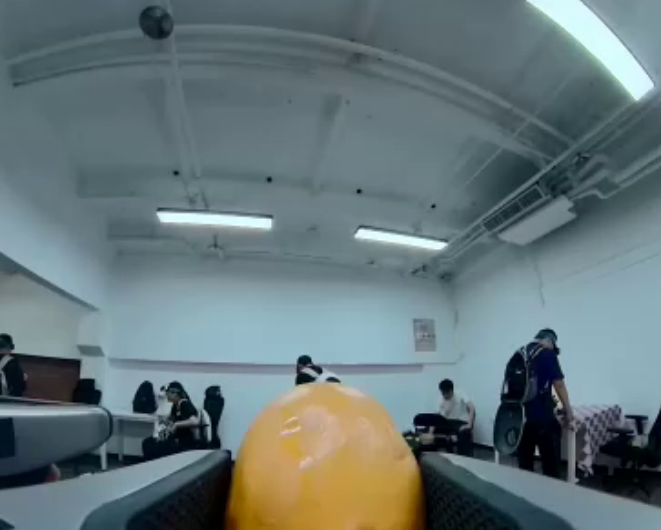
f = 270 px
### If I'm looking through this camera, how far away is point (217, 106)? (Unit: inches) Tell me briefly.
The camera is separated from point (217, 106) by 101.1 inches.

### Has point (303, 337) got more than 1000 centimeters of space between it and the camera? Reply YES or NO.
NO

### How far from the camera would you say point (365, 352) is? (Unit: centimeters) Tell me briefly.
The distance between the lens and point (365, 352) is 457.5 centimeters.

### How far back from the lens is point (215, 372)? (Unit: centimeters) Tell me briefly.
The distance between the lens and point (215, 372) is 390.0 centimeters.

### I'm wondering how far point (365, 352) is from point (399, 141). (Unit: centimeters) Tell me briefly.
The segment joining point (399, 141) and point (365, 352) has a length of 329.1 centimeters.

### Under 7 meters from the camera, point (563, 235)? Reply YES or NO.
YES

